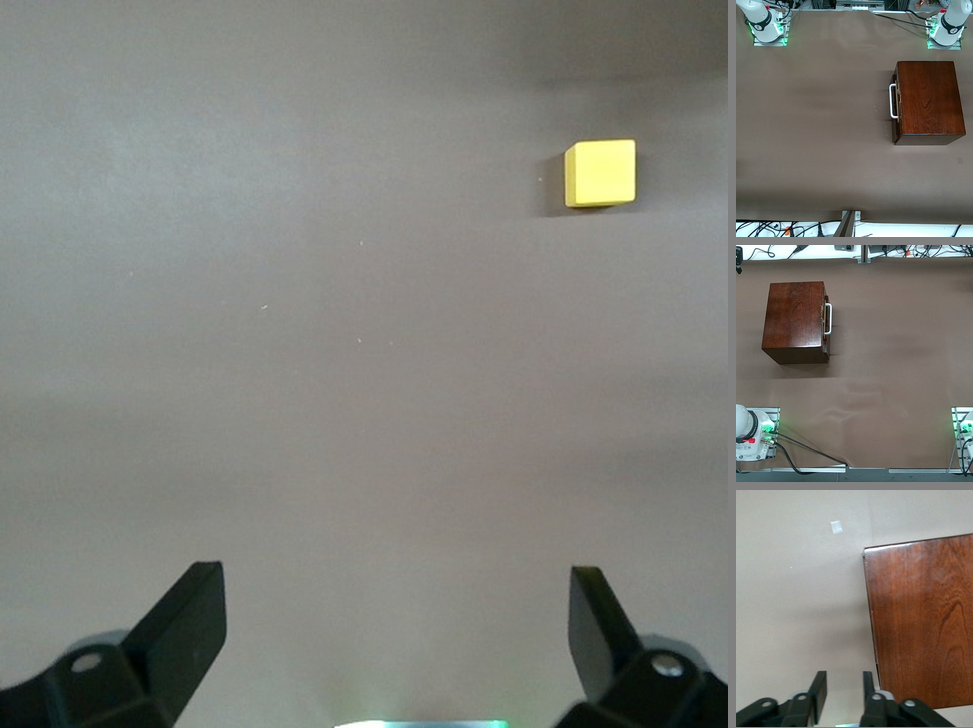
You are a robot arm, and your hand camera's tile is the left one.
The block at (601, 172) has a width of 6 centimeters.
